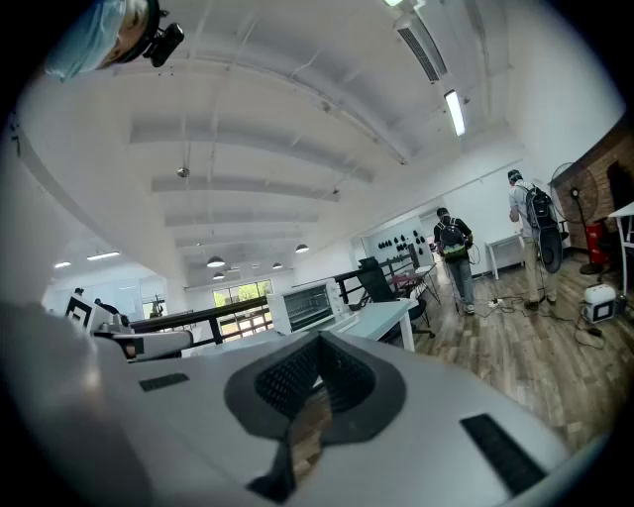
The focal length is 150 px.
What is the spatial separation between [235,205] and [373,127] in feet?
12.930

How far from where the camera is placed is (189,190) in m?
2.615

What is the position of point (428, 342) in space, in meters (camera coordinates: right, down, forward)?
(1.234, 0.957, 1.366)

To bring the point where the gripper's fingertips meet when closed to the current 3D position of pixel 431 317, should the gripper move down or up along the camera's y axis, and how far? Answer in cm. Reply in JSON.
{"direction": "down", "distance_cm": 85.1}

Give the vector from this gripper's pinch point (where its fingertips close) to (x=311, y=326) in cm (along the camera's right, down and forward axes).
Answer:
(-4.7, 35.2, 74.4)

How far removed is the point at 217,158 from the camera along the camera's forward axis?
233.5 cm

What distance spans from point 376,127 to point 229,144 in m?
2.723

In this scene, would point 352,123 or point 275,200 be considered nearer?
point 352,123

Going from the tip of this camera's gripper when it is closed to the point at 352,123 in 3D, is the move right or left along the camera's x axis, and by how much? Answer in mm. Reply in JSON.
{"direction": "right", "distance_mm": 563}

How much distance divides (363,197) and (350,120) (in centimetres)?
292.0

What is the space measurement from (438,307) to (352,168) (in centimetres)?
389.4

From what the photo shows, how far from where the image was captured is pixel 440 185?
2.998 metres

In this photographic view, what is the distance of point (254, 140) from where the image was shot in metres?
2.190

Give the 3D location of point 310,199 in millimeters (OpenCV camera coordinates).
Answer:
(-329, -1959, 4767)

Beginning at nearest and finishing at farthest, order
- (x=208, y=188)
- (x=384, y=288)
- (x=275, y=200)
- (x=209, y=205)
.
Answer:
(x=384, y=288), (x=208, y=188), (x=209, y=205), (x=275, y=200)

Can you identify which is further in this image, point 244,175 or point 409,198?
point 409,198

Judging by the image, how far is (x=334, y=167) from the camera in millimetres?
3405

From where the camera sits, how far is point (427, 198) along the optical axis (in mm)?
3344

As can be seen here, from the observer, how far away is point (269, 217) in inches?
191.45

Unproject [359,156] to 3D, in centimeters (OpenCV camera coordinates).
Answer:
(98.4, -259.6, 333.6)

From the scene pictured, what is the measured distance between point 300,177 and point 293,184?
35.3 cm

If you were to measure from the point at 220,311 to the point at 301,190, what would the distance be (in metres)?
4.158

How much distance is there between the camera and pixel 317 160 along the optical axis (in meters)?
3.080

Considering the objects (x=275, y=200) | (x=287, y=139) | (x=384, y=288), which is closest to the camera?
(x=384, y=288)

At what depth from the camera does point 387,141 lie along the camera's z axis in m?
2.582

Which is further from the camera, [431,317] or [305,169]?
[305,169]

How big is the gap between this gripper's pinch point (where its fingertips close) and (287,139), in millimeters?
3429
